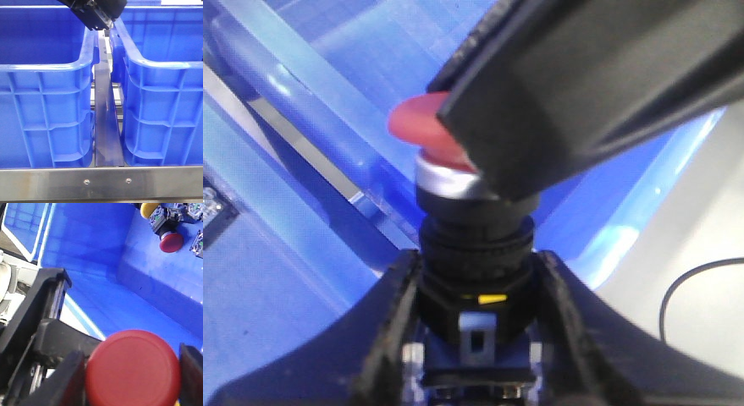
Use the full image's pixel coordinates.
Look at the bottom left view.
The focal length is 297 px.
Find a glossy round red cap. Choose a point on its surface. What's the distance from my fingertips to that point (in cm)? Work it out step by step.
Where the fingertips would meet: pixel (132, 370), depth ≈ 11.7 cm
Glossy round red cap: pixel (133, 377), depth ≈ 10.3 cm
Ahead = object depth - fingertip depth = 10.3 - 11.7 = -1.4 cm
Right of the fingertips ≈ 0.0 cm
Down from the fingertips ≈ -0.1 cm
Distance = √(ahead² + right² + down²) = √((-1.4)² + 0.0² + (-0.1)²) = 1.4 cm
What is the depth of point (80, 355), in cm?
10.7
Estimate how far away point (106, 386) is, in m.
0.10
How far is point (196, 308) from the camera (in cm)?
39.9
